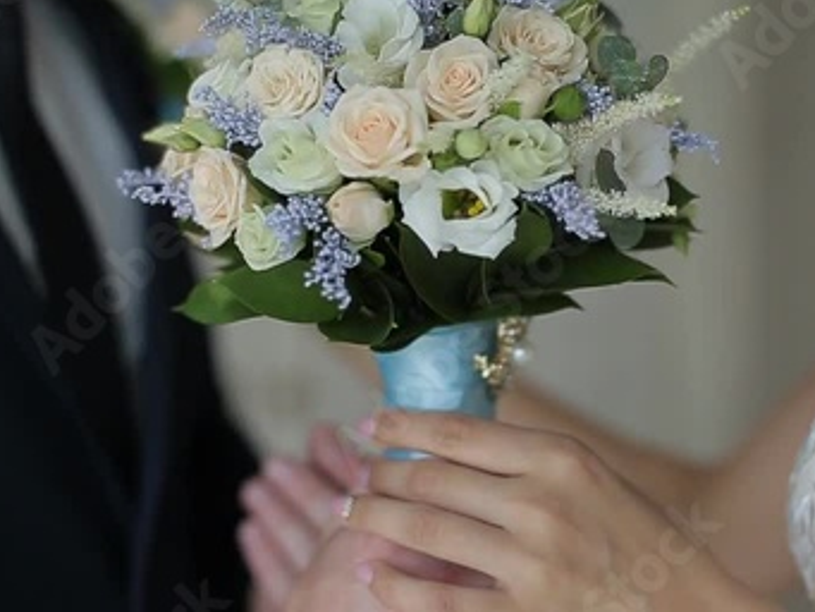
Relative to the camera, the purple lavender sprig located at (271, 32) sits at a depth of 1.20 m.
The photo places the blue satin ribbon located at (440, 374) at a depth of 1.30 m.
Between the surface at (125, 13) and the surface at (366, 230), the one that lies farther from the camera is the surface at (125, 13).
